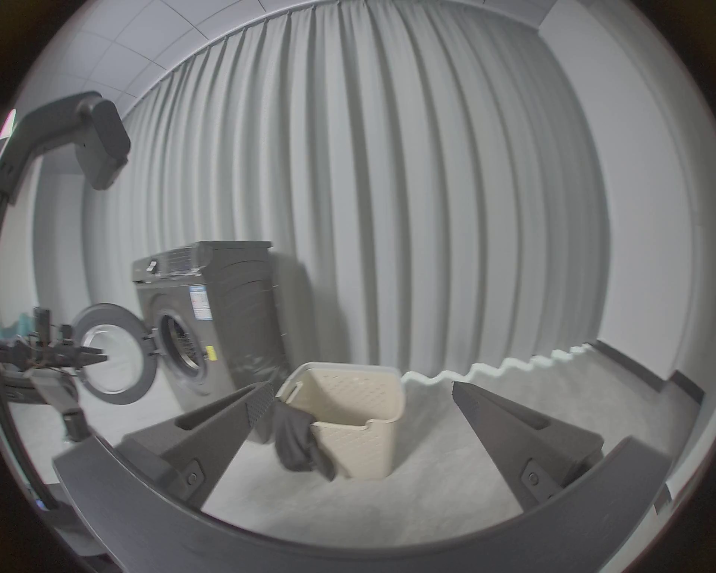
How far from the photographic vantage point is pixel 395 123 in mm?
805

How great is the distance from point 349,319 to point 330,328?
0.393 ft

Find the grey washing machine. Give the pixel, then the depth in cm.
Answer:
(223, 299), 55.7 cm

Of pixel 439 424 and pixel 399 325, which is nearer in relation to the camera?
pixel 439 424

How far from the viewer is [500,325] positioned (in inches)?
36.81

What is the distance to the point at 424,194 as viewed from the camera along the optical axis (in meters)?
0.860

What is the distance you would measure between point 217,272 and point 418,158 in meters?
0.993

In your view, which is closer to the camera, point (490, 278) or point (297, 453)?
point (297, 453)

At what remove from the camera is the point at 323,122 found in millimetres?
843

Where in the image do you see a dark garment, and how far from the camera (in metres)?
(294, 445), 0.455 metres

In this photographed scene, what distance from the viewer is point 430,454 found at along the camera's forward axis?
574 mm

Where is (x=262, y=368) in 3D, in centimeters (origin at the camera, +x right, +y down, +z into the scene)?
(-40.5, 34.9, 72.6)

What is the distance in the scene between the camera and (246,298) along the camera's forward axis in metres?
0.676

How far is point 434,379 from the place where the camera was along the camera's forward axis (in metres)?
1.033

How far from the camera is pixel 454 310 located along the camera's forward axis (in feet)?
3.187

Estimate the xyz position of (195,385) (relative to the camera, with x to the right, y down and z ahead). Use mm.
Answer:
(-701, 430, 617)

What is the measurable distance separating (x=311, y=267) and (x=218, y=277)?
489mm

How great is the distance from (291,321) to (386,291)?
21.99 inches

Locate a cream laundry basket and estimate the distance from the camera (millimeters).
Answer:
[373,395], 688 millimeters

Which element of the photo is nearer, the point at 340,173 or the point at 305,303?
the point at 340,173
